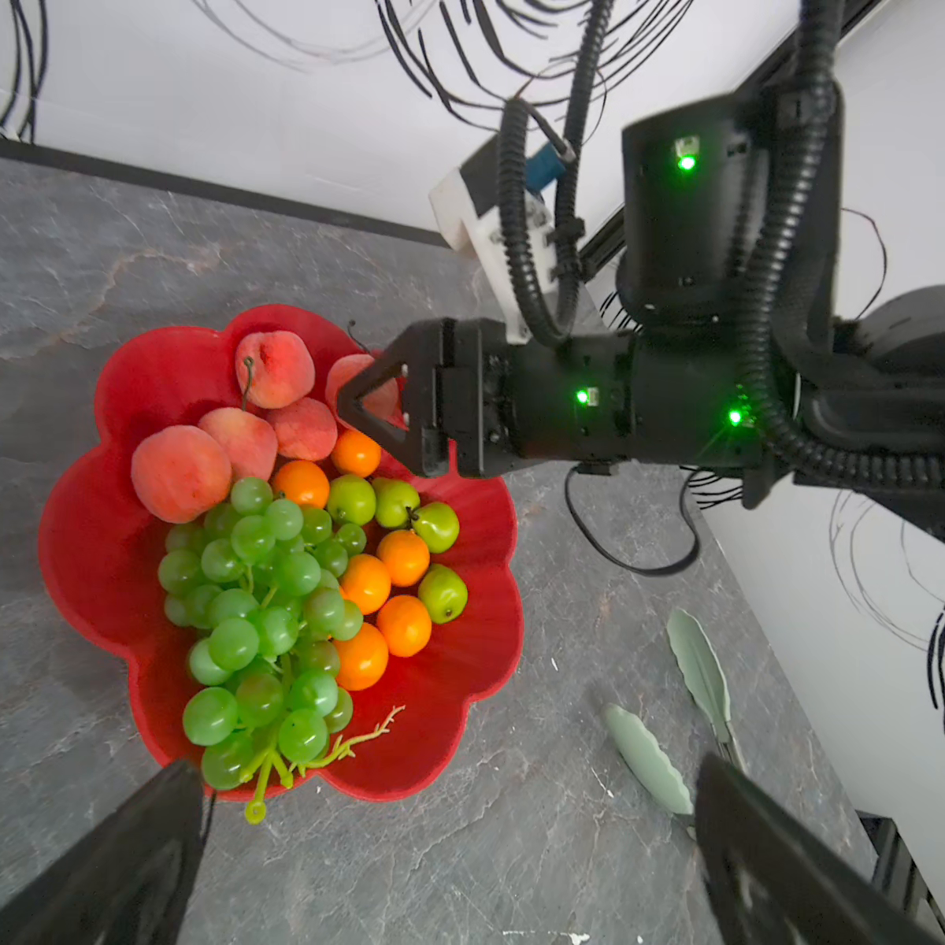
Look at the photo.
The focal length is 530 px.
tool tip to the grapes at (257, 607), distance please
A) 150 mm
B) 95 mm
Answer: A)
